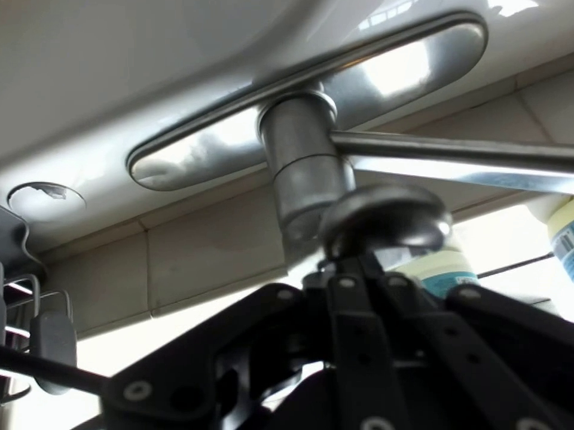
Need the closer of the spot at <134, 64> and the spot at <385, 356> to the camera.
the spot at <385, 356>
I need the actual distance from the spot at <537, 205> to the spot at <518, 111>, not the on-screen one. Answer in cm.
approximately 6.9 cm
Which of these is closer to the viewer: the spot at <376, 262> or the spot at <518, 111>?
the spot at <376, 262>
Work out how far the spot at <104, 108> is from the camera's viewpoint. Answer in cm.
approximately 26.6 cm
Please give distance of the spot at <84, 181> from the spot at <104, 108>. Answer in cm.
approximately 7.2 cm
